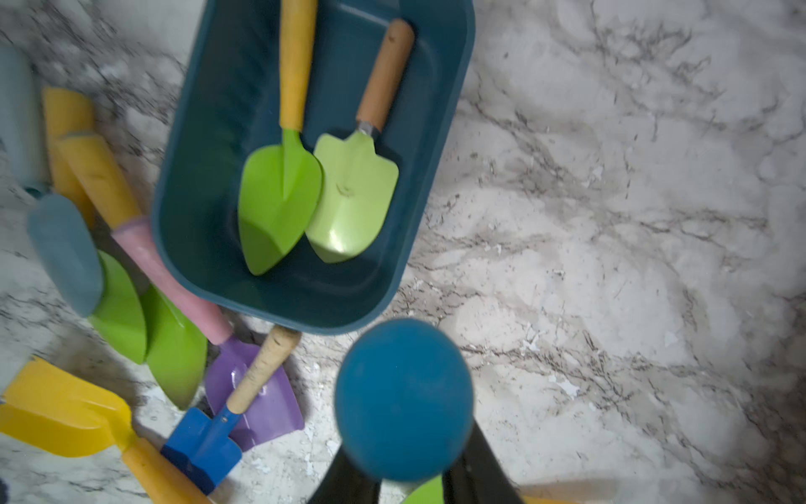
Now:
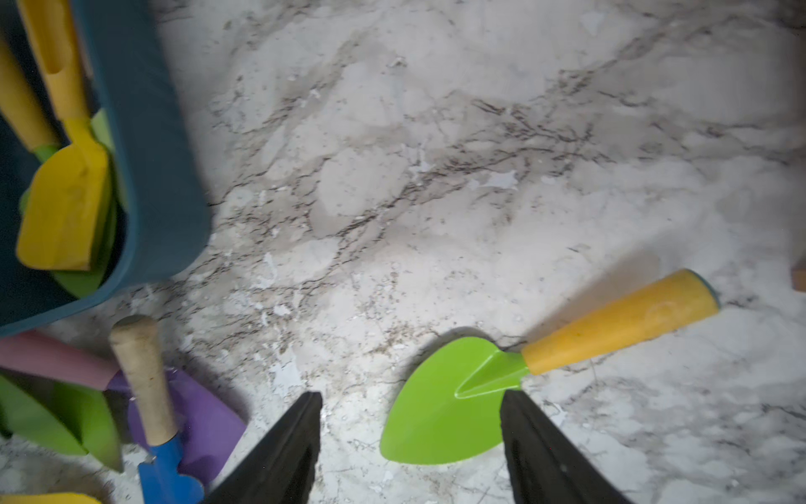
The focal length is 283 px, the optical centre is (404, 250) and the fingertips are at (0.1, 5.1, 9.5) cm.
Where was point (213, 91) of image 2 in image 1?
[434, 188]
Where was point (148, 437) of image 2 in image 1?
[228, 401]
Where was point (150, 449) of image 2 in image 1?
[222, 408]
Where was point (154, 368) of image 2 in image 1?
[278, 365]
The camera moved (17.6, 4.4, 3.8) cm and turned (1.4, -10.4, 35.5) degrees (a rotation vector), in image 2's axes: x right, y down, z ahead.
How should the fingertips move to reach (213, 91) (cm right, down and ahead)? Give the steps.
Match in image 1: (434, 188)
Lens distortion: small
With the camera's turn undone = (434, 188) rotated by (-1.4, 10.4, -35.5) degrees = (443, 172)
Shift in x = 443 − 213 = 230 px
Pixels from centre = 443 − 404 = 39 px
Depth = (focal length × move right − pixels from centre × move ahead) / shift = (283 × 17.6 − 39 × 3.8) / 230 = (4980.8 − 148.2) / 230 = 4832.6 / 230 = 21.0 cm
Right of the camera ≈ -14.3 cm
Down from the camera ≈ -11.0 cm
From the fingertips = (right, down, depth) − fingertips = (-14.3, -11.0, 21.0) − (0.1, 5.1, 9.5) = (-14.4, -16.1, 11.5) cm
Would the fingertips close on that exact spot? no
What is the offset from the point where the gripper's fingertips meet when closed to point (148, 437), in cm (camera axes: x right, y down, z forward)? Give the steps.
Match in image 1: (228, 401)
Lens distortion: small
With the camera's turn undone = (228, 401) rotated by (-1.4, 10.4, -35.5) degrees = (400, 457)
Shift in x = 400 − 148 = 252 px
Pixels from centre = 400 − 404 = -4 px
Depth = (focal length × move right − pixels from centre × move ahead) / shift = (283 × 17.6 − (-4) × 3.8) / 252 = (4980.8 − (-15.2)) / 252 = 4996 / 252 = 19.8 cm
Right of the camera ≈ -18.0 cm
Down from the camera ≈ 12.3 cm
From the fingertips = (right, down, depth) − fingertips = (-18.0, 12.3, 19.8) − (0.1, 5.1, 9.5) = (-18.1, 7.2, 10.3) cm
Would the fingertips close on that exact spot? no
